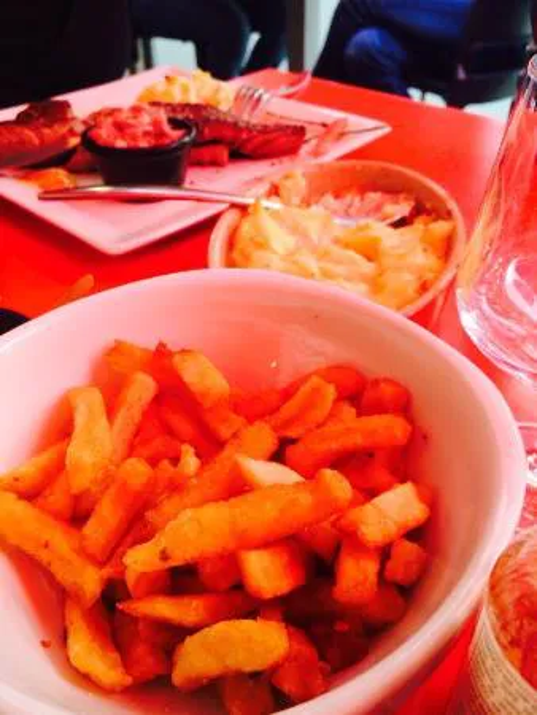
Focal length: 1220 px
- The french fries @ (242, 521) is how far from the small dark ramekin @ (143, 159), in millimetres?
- About 348 mm.
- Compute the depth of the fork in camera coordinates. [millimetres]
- About 870 mm.
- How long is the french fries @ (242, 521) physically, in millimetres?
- About 83 mm.
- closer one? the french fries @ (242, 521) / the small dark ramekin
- The french fries.
